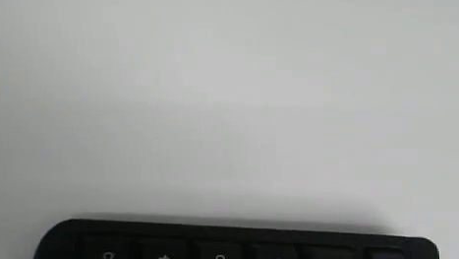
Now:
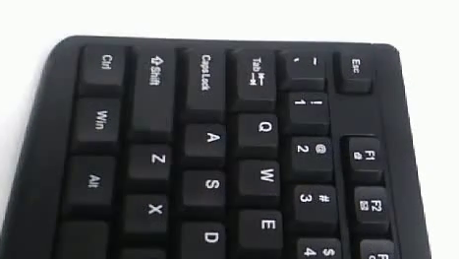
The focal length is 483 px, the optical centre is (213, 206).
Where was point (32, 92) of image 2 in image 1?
out of view
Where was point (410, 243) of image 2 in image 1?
out of view
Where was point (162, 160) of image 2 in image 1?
out of view
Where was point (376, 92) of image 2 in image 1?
out of view
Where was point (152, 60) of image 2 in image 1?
out of view
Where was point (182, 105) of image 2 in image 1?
out of view
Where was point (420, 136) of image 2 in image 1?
out of view
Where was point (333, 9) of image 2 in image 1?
[361, 174]
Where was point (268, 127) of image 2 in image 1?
out of view
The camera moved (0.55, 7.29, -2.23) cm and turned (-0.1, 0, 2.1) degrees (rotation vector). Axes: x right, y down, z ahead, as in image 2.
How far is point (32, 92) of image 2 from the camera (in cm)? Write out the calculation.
Same point in image 1: out of view, so can't triangulate
Depth ≈ 19.6 cm
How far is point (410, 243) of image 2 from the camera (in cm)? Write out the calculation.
Same point in image 1: out of view, so can't triangulate
Depth ≈ 16.3 cm
